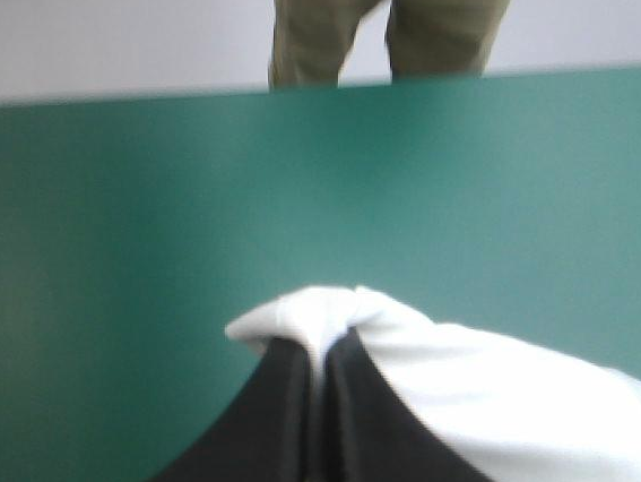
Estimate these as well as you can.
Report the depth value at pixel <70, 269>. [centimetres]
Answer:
51.0 cm
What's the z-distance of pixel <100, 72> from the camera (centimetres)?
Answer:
174.6 cm
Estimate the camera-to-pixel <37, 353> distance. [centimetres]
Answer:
47.1 cm
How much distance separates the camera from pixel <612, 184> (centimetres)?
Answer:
61.1 cm
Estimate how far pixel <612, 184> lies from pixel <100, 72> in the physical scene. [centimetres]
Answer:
159.1 cm
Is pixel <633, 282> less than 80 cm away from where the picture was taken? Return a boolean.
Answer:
True
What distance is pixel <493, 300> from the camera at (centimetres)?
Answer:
53.1 cm
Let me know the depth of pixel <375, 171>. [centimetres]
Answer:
59.5 cm
